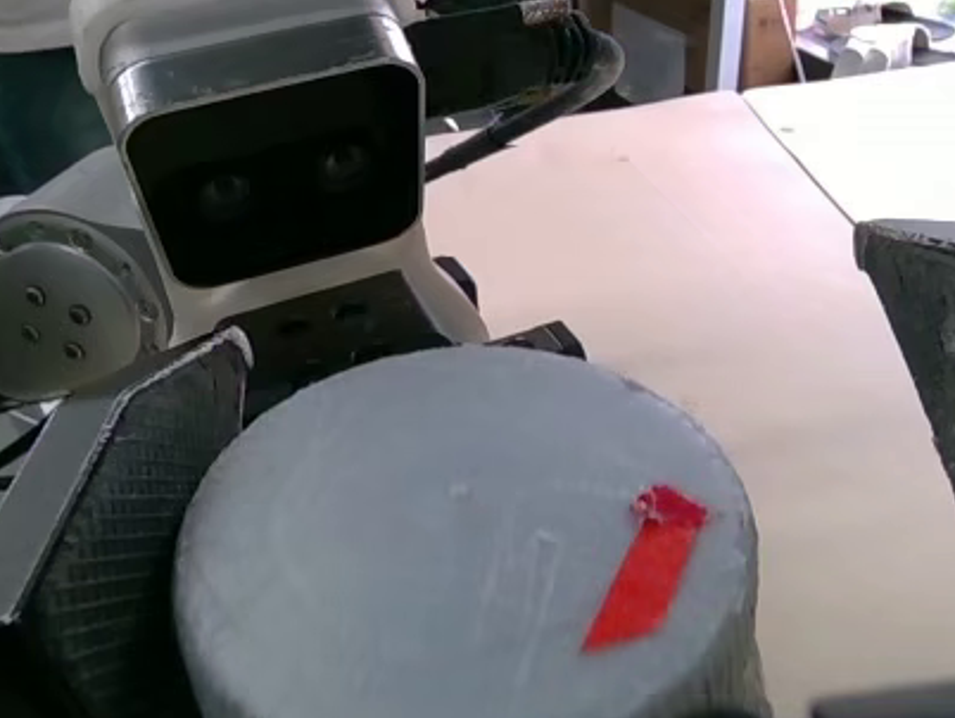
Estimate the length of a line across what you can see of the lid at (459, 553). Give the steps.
Actual size ≈ 4.5 cm
Endpoints: (175, 594), (751, 512)
Size in the image = √((751 − 175)² + (594 − 512)²) = 582 px
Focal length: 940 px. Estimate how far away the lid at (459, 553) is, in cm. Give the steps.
Depth = focal length × actual size ÷ size in the image = 940 × 4.5 ÷ 582 = 7.3 cm
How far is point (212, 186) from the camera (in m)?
0.12
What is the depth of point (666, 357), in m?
0.39
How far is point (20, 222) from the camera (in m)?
0.24
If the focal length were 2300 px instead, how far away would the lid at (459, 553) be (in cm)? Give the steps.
Depth = focal length × actual size ÷ size in the image = 2300 × 4.5 ÷ 582 = 17.8 cm
